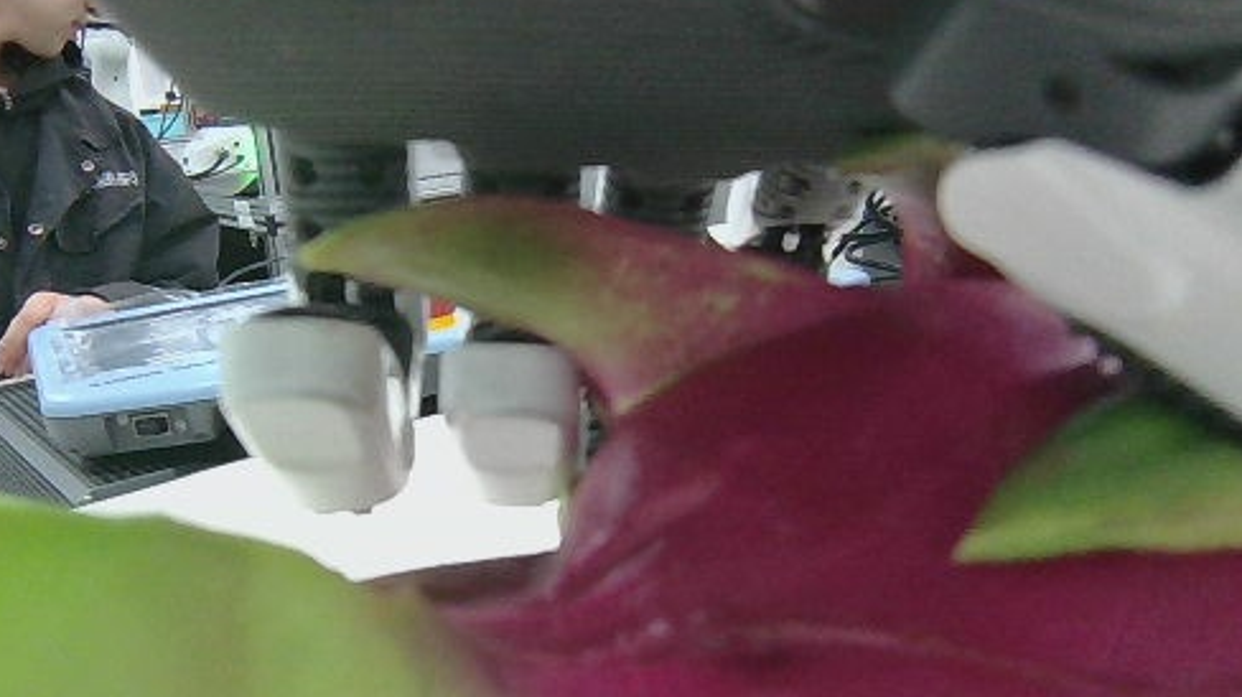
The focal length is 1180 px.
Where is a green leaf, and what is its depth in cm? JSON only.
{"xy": [1136, 474], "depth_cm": 8.3}
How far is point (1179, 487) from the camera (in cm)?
8.1
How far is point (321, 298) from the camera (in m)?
0.128
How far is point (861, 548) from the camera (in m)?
0.091
